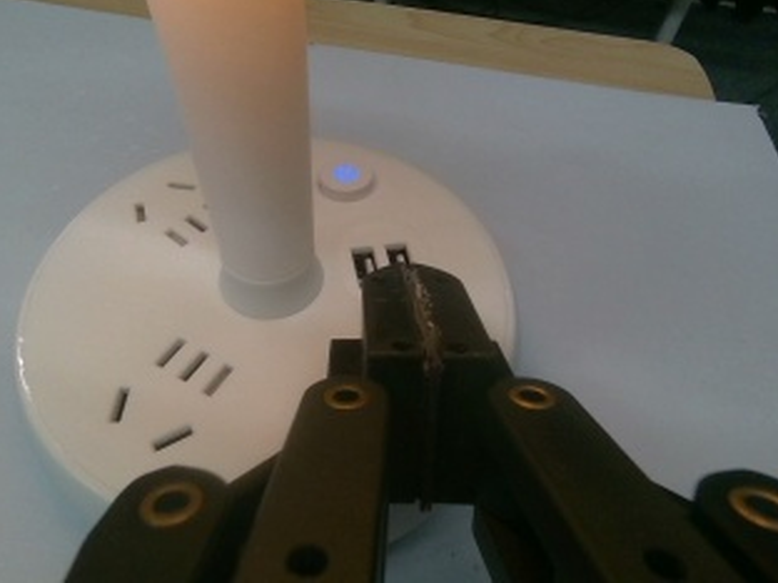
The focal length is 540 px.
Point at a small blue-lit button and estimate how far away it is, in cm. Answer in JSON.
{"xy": [345, 178], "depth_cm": 15.2}
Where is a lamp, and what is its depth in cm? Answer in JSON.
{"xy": [193, 295], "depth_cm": 12.6}
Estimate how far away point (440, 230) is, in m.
0.14
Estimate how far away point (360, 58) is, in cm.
25.6
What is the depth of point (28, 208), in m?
0.19
